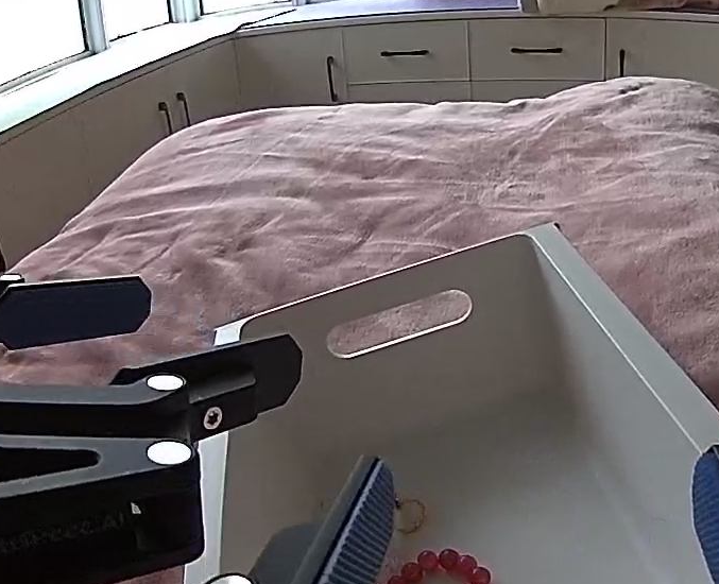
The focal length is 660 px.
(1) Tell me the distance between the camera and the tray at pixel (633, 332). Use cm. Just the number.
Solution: 23.3
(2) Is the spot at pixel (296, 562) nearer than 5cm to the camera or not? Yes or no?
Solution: no
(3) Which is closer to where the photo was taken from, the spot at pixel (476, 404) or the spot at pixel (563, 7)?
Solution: spot at pixel (476, 404)
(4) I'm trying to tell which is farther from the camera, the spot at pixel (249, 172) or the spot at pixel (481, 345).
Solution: spot at pixel (249, 172)
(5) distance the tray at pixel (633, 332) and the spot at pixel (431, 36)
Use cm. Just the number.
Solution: 158.5
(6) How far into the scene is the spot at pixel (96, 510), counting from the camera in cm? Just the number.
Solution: 9.3
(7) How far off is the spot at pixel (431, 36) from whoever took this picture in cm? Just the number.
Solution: 165.5
